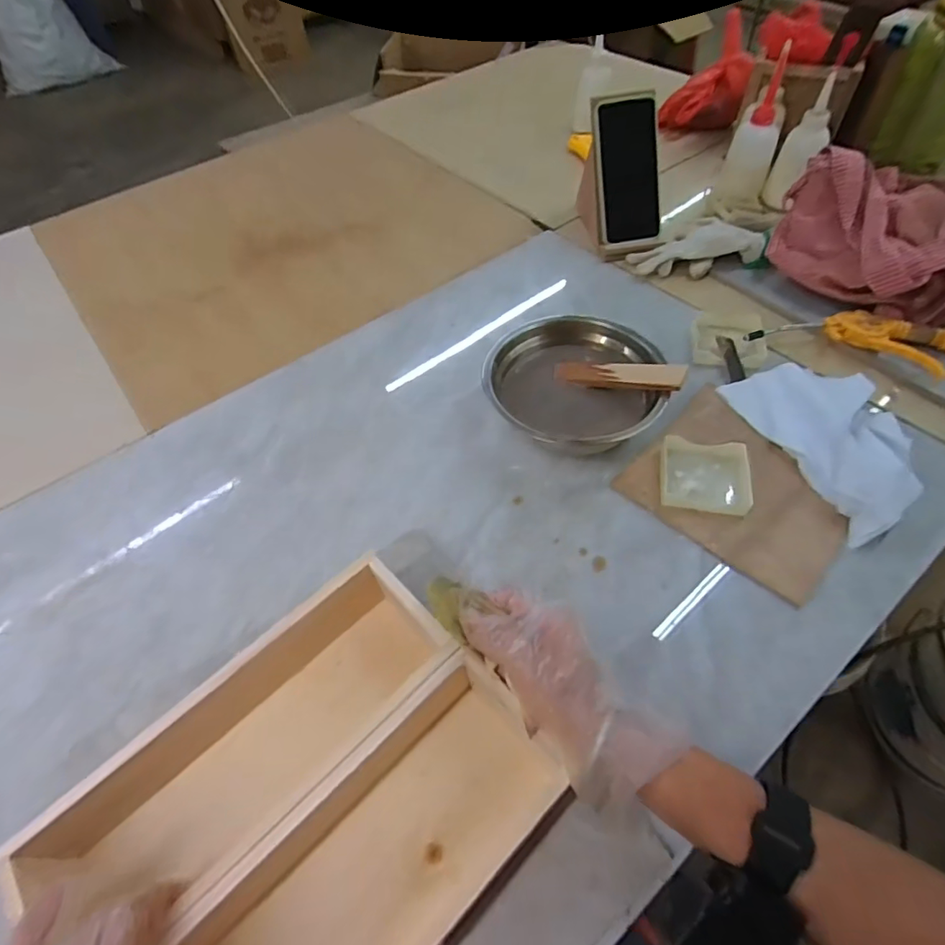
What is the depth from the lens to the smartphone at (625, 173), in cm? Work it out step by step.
Opposite edges: (623, 95), (629, 252)
Real size across the view ≈ 20.4 cm
Apparent size = √((629 - 623)² + (252 - 95)²) = 157 px
Focal length ≈ 530 px
Distance = focal length · real size / apparent size = 530 · 20.4 / 157 = 68.9 cm
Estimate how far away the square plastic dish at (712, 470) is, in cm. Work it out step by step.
Opposite edges: (659, 476), (751, 477)
Real size across the view ≈ 8.4 cm
Apparent size = √((751 - 659)² + (477 - 476)²) = 92 px
Distance = focal length · real size / apparent size = 530 · 8.4 / 92 = 48.4 cm
